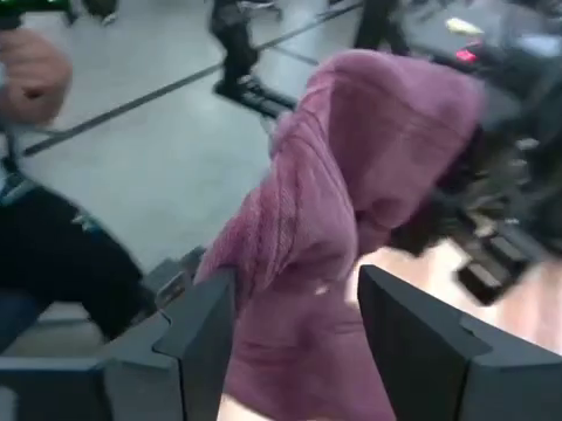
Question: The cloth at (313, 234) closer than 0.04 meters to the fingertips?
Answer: yep

